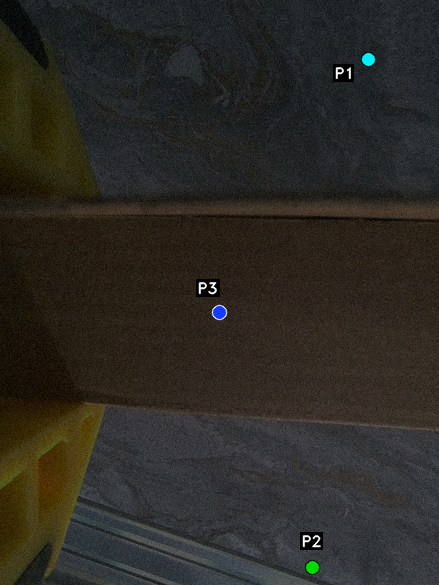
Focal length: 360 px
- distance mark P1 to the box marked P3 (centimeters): 18.5
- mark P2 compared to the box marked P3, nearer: box marked P3
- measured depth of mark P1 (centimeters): 18.1
